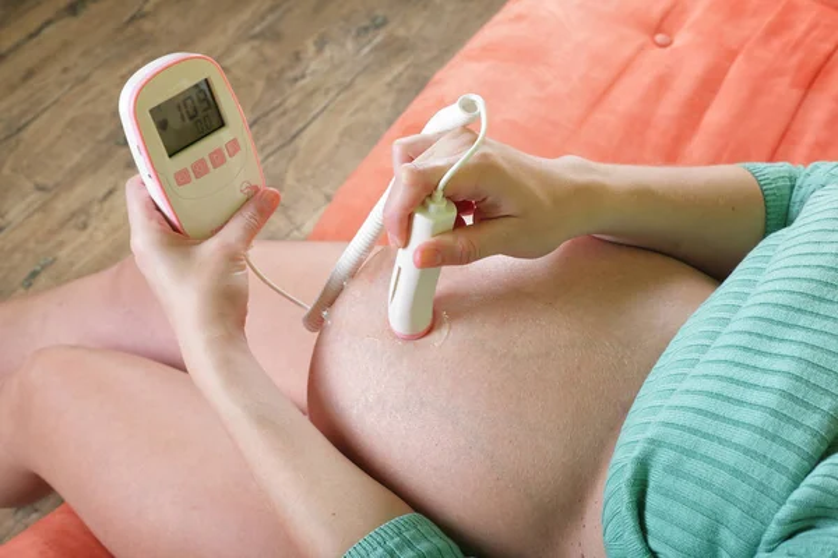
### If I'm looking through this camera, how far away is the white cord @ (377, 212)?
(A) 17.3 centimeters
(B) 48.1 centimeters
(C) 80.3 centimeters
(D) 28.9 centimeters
C

